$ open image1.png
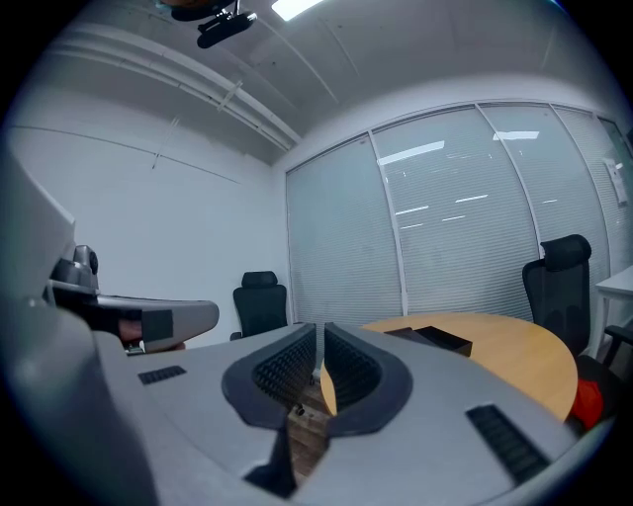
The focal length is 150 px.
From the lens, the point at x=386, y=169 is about 108.5 centimetres away.
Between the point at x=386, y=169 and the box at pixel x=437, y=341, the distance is 122.4 centimetres.
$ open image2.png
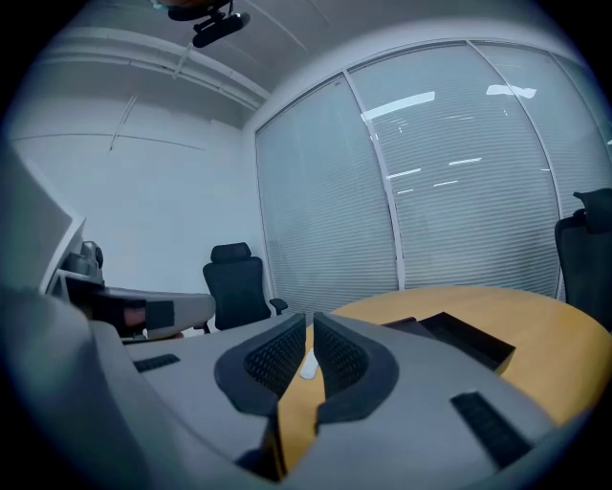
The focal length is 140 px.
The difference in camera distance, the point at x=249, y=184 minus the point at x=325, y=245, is 39.9 centimetres.
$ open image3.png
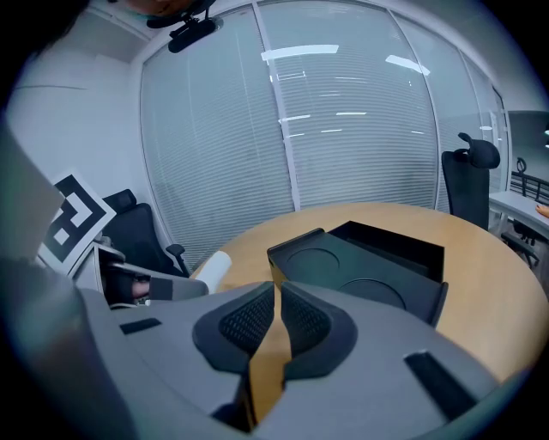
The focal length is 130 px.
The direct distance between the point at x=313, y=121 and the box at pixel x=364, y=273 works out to 71.8 centimetres.
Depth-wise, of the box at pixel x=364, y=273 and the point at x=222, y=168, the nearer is the box at pixel x=364, y=273.
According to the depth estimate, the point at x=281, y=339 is 14.8 centimetres from the camera.
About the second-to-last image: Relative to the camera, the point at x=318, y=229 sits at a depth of 98.1 centimetres.
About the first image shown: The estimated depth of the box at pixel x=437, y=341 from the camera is 48.1 centimetres.
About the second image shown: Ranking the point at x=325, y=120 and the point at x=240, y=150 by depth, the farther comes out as the point at x=240, y=150.
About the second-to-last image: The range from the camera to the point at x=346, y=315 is 53.6 centimetres.
